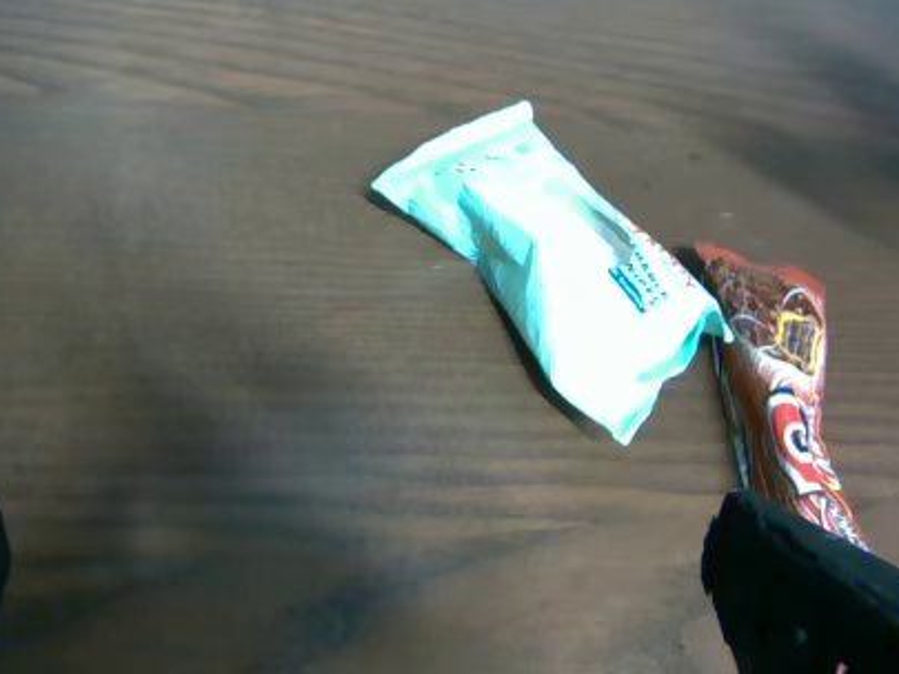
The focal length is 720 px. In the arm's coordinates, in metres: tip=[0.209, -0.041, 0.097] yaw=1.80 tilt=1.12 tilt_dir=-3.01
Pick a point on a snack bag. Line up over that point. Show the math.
Snack bag: at (609, 309)
Going straight down, the gripper lands at: (260, 666)
Error right in the picture ≈ 0.099 m
Error up in the picture ≈ 0.100 m
Picture right, in the arm's axes = (cos(yaw), sin(yaw)) = (cos(1.80), sin(1.80)) = (-0.227, 0.974)
Picture up, in the arm's axes = (-sin(yaw), cos(yaw)) = (-0.974, -0.227)
Move = error right × picture right + error up × picture up = 0.099 × (-0.227, 0.974) + 0.100 × (-0.974, -0.227) = (-0.120, 0.074) m
New position = tip + move = (0.209, -0.041) + (-0.120, 0.074) = (0.089, 0.033) m
Distance to move = √((-0.120)² + 0.074²) = 0.141 m
Lined up before the move (within 0.02 m)? 0.141 ≥ 0.02, so no
